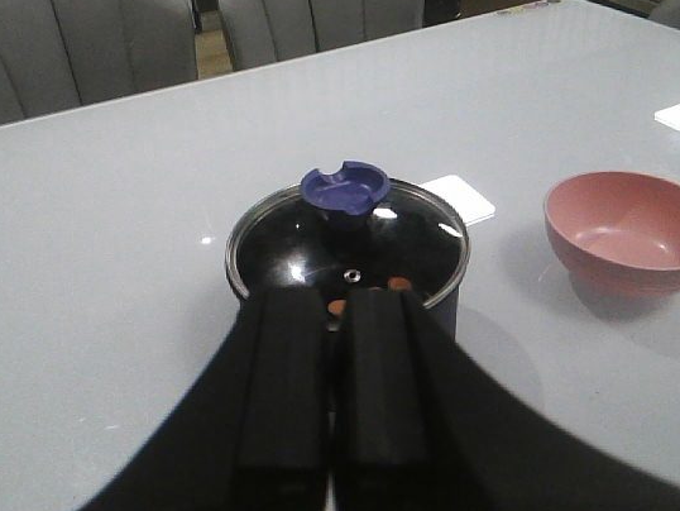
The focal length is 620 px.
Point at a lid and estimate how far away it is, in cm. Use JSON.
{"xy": [413, 237], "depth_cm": 43.1}
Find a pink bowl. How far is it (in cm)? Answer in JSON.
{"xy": [632, 233], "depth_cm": 52.9}
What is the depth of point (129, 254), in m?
0.59
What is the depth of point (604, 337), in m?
0.46
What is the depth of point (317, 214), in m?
0.41
